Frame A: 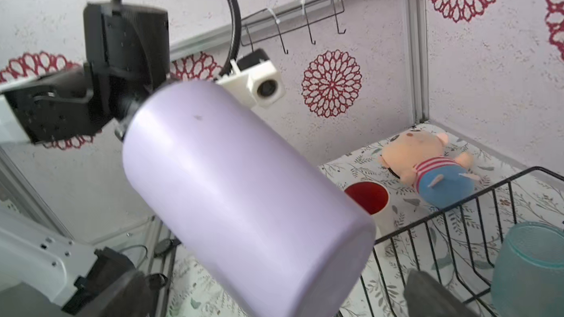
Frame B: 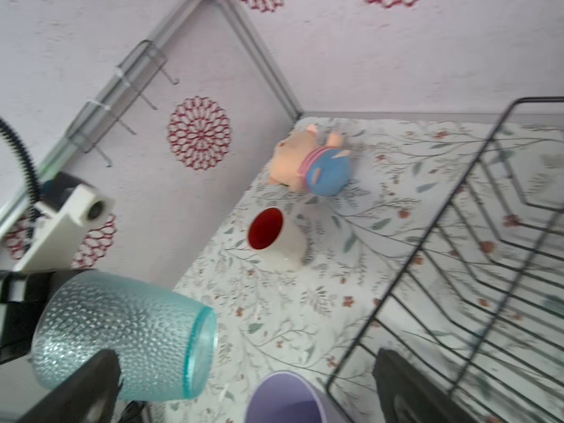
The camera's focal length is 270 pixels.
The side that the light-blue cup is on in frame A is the right.
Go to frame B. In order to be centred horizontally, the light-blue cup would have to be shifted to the right.
